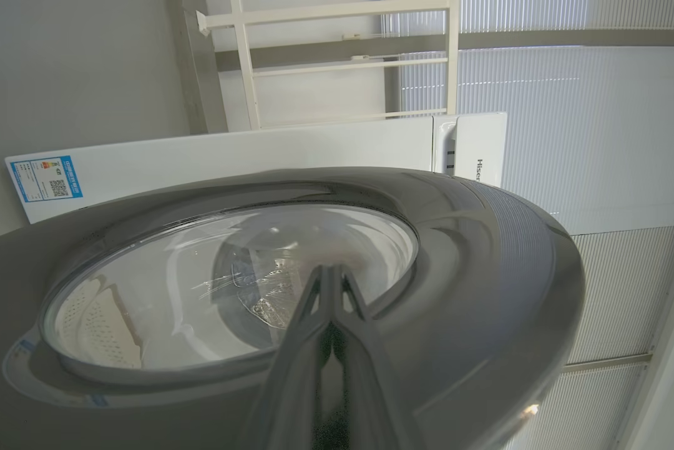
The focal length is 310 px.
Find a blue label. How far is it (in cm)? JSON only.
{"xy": [45, 178], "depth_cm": 47.7}
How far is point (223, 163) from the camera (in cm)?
46.1
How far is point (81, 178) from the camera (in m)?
0.48
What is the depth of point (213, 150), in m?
0.46
